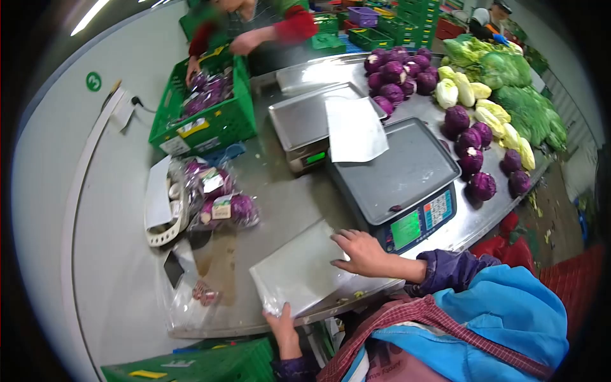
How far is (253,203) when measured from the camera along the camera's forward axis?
1.912ft

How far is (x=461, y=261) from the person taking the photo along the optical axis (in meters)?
0.25

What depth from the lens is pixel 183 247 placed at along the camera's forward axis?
1.821 ft

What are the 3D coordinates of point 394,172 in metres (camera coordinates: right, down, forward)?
(0.210, -0.057, 0.465)

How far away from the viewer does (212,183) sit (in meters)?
0.53

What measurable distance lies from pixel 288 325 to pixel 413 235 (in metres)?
0.39

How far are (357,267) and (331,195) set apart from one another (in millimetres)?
286

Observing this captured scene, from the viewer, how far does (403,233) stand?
46.6cm

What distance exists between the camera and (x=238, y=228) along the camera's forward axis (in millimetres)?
525

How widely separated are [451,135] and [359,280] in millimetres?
688

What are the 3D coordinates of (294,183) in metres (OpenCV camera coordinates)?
(-0.052, -0.035, 0.614)

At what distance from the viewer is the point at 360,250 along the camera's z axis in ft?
1.11

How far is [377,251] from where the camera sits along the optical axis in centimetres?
33.6

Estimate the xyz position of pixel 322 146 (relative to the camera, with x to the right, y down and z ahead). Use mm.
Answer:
(34, -146, 582)

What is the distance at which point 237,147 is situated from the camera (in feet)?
2.23

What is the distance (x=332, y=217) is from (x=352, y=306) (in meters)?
0.25

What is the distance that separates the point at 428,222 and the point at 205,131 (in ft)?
2.55
